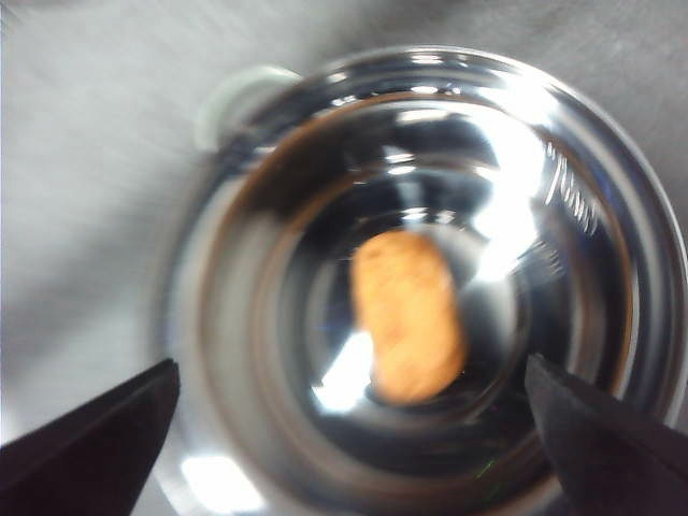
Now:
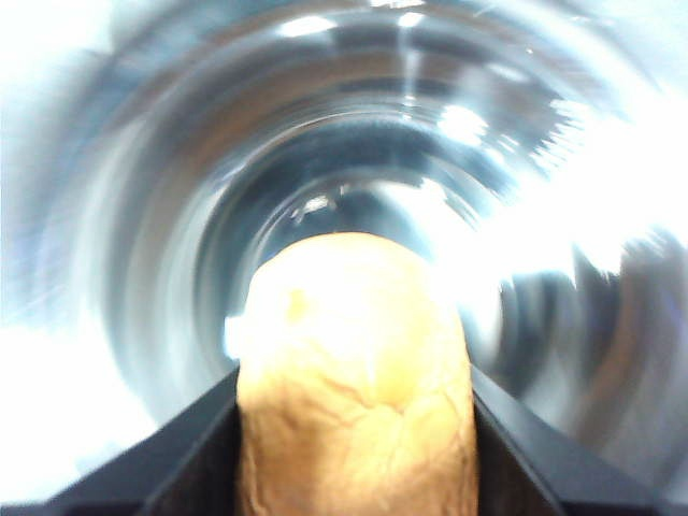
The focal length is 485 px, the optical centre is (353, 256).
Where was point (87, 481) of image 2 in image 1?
on the gripper
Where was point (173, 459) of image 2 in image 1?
on the gripper
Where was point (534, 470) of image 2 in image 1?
on the gripper
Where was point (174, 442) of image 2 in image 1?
on the gripper
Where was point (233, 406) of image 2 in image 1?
on the gripper
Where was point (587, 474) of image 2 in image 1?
on the gripper
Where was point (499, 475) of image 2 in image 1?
on the gripper
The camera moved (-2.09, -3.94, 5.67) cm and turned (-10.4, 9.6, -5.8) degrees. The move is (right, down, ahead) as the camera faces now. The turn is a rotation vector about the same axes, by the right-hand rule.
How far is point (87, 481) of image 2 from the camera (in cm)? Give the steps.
Same point in image 1: it moves with the camera, so can't triangulate
Estimated depth ≈ 7.1 cm
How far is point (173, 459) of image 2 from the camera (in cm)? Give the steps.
Same point in image 1: it moves with the camera, so can't triangulate
Estimated depth ≈ 7.7 cm
